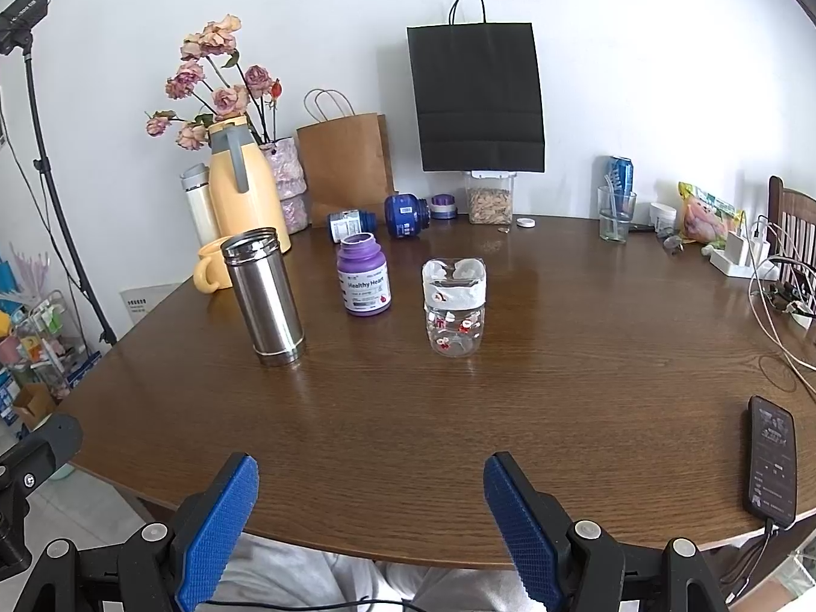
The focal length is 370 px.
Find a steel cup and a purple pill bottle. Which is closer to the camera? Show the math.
Steel cup: pixel (264, 300), depth ≈ 38.5 cm
Purple pill bottle: pixel (364, 282), depth ≈ 45.3 cm
Depths: 38.5 < 45.3
Closer to the camera: steel cup
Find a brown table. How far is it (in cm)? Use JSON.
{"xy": [557, 405], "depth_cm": 30.8}
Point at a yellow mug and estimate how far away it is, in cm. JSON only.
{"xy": [209, 269], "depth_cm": 60.8}
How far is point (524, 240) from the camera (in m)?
0.639
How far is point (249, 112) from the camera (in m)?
0.644
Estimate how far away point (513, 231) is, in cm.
68.3
